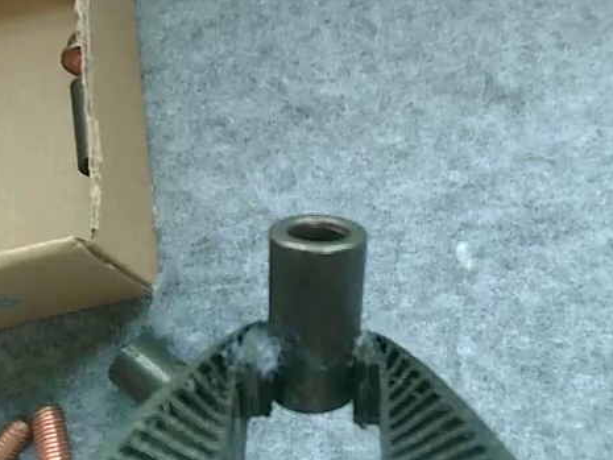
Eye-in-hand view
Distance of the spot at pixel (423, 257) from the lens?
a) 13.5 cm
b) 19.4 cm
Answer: b
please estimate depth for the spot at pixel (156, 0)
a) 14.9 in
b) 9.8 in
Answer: b
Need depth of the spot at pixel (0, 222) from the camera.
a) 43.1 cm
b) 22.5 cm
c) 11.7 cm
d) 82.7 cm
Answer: b
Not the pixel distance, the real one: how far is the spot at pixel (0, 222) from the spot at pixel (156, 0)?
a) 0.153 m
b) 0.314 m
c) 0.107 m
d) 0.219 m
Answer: c
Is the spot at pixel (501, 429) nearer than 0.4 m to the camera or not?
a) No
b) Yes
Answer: b
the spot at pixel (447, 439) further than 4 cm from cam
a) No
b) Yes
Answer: b
